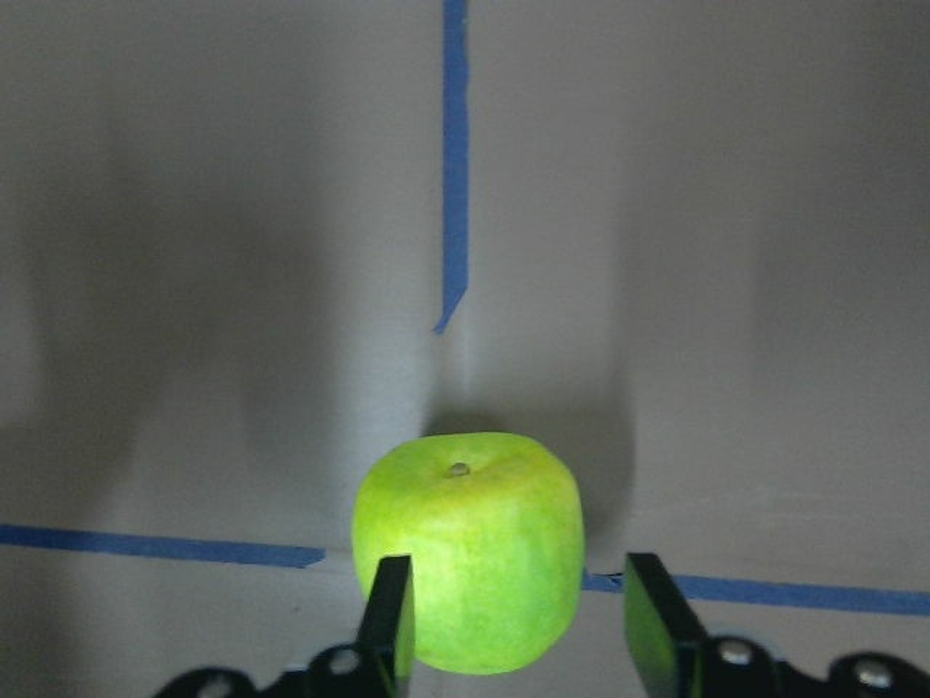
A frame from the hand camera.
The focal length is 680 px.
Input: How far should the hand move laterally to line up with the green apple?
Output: Left: 0.7 cm.
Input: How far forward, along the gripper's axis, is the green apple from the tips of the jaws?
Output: Approx. 5.3 cm.
